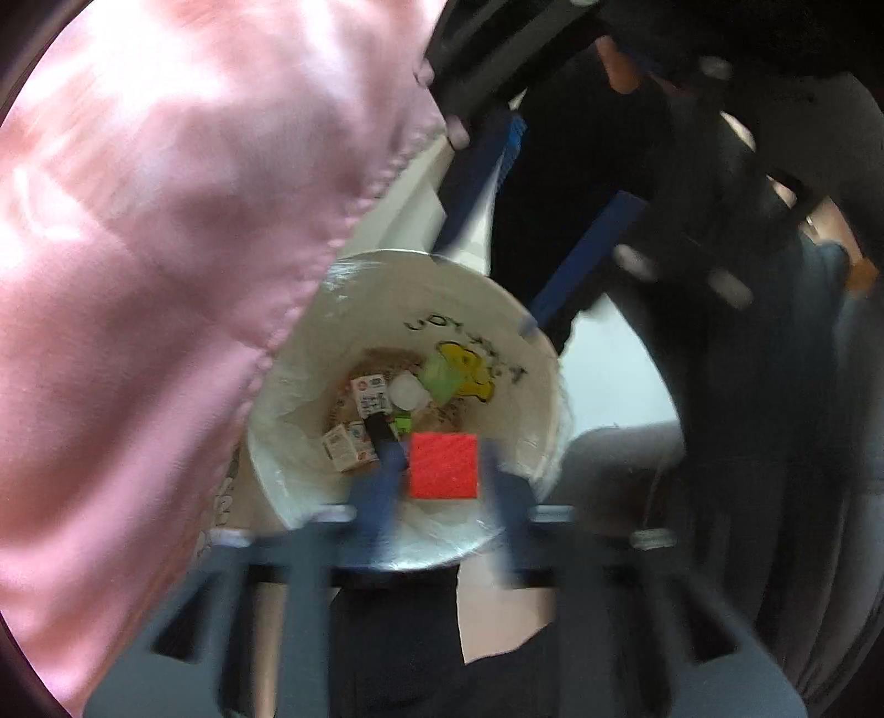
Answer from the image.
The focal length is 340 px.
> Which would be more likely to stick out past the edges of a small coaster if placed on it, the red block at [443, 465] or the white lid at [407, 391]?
the white lid
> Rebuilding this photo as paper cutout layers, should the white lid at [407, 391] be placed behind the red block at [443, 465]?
yes
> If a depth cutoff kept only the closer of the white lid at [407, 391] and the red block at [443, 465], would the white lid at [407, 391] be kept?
no
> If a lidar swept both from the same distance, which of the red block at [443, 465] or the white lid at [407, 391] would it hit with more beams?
the white lid
